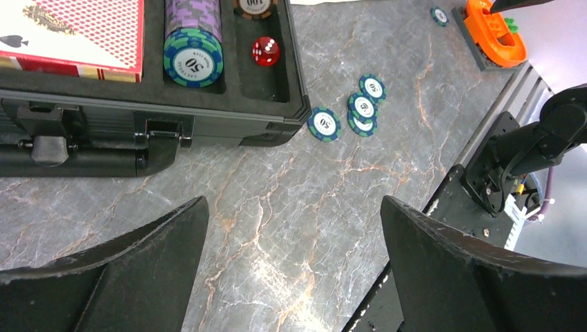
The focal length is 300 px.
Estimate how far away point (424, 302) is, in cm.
9.9
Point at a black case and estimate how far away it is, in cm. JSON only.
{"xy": [125, 122], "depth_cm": 18.9}
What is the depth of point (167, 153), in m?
0.203
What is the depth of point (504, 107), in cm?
50.0
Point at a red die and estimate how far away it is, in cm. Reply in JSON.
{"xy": [266, 48], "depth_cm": 25.0}
